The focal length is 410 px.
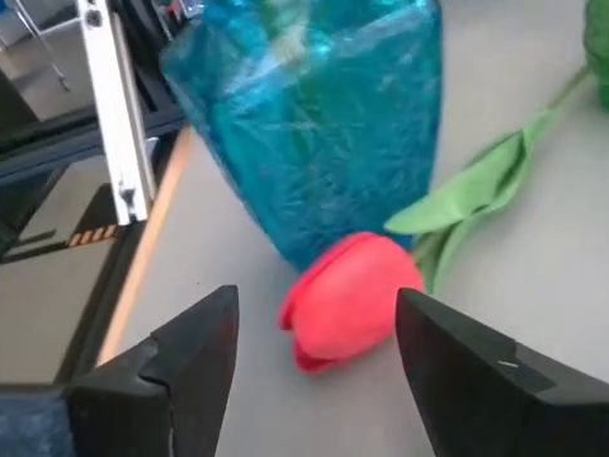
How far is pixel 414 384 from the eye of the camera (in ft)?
0.313

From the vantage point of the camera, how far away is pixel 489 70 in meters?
0.242

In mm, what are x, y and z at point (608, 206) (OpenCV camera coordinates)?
(110, -8, 154)

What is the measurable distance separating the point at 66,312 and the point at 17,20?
12.453 ft

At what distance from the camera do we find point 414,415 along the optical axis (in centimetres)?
11.9

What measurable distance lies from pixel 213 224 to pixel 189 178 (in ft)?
0.188

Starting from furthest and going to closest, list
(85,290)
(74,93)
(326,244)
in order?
(74,93), (85,290), (326,244)

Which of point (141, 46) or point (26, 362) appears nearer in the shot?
point (141, 46)

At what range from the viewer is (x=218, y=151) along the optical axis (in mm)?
104

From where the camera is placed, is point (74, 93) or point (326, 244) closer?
point (326, 244)

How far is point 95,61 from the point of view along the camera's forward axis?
9.98 inches

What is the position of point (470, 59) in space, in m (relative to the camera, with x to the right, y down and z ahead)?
(0.100, -0.103, 0.254)

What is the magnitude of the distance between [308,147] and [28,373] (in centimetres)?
159.4

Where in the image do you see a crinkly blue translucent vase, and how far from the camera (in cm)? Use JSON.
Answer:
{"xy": [311, 121], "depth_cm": 10.4}

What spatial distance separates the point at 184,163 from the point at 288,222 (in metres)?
0.178

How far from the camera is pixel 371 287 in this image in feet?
0.390

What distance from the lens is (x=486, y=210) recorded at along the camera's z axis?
0.151 meters

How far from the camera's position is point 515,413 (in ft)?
0.203
